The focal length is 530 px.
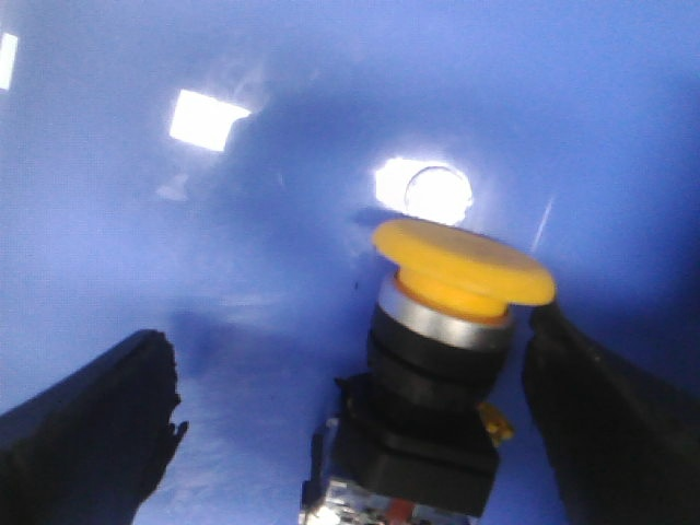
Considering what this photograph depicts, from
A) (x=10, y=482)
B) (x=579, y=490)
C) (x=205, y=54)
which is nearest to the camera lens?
(x=10, y=482)

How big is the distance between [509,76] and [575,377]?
0.239ft

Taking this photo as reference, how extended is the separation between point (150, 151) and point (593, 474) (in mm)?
116

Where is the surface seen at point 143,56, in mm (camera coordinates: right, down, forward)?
(-49, -43, 128)

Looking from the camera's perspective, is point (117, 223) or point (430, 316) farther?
point (117, 223)

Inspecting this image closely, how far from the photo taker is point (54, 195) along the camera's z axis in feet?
0.43

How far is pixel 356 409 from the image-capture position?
0.12 m

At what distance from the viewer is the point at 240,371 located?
0.14 m

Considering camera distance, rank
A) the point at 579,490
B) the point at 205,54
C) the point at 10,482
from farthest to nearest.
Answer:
the point at 205,54, the point at 579,490, the point at 10,482

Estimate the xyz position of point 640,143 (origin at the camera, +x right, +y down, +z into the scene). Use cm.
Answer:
(7.2, -2.3, 13.4)

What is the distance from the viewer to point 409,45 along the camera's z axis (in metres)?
0.13

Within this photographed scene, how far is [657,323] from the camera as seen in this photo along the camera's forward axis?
0.457 feet

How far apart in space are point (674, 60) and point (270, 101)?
0.325 ft

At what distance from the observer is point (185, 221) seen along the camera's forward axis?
0.13 meters

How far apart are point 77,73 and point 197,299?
0.06m

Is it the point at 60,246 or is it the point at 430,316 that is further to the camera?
the point at 60,246

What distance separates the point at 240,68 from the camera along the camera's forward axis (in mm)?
129

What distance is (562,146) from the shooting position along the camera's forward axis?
0.441 feet

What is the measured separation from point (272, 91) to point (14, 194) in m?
0.07

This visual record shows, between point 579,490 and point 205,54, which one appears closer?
point 579,490

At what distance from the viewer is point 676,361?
5.54 inches

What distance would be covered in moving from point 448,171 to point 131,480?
0.314ft

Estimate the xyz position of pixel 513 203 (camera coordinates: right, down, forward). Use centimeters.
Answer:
(4.1, -0.9, 13.6)
